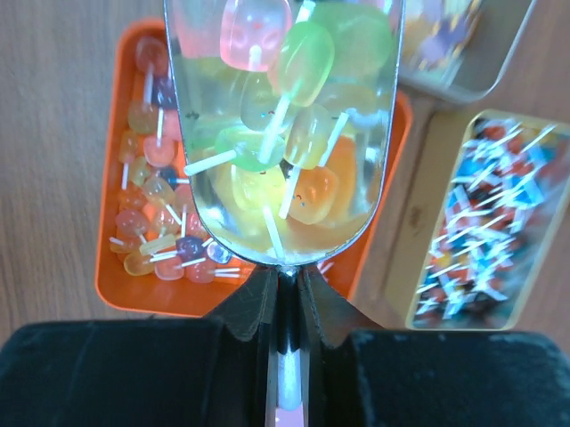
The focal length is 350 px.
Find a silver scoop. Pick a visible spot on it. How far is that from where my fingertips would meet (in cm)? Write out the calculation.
Where the fingertips would meet: at (288, 261), depth ≈ 14.9 cm
Silver scoop: at (234, 62), depth ≈ 8.7 cm
Ahead = object depth - fingertip depth = 8.7 - 14.9 = -6.2 cm
Right of the fingertips ≈ -1.3 cm
Down from the fingertips ≈ -5.7 cm
Distance = √(ahead² + right² + down²) = √((-6.2)² + (-1.3)² + (-5.7)²) = 8.5 cm
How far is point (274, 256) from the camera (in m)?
0.112
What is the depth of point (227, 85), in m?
0.089
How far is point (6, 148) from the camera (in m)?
0.242
